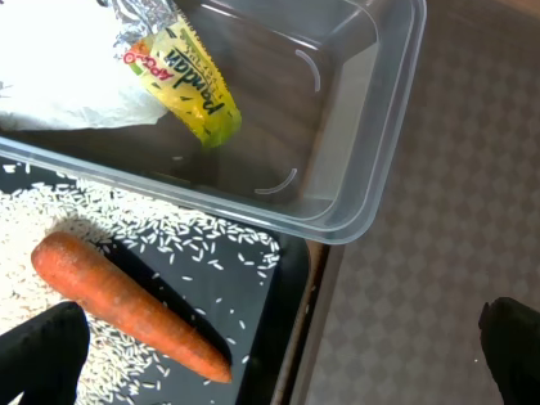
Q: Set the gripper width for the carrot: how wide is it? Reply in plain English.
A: Close to 2.4 centimetres.
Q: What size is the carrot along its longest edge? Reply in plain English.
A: Probably 13.4 centimetres.
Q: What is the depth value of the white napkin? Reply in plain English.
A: Maybe 23.2 centimetres.
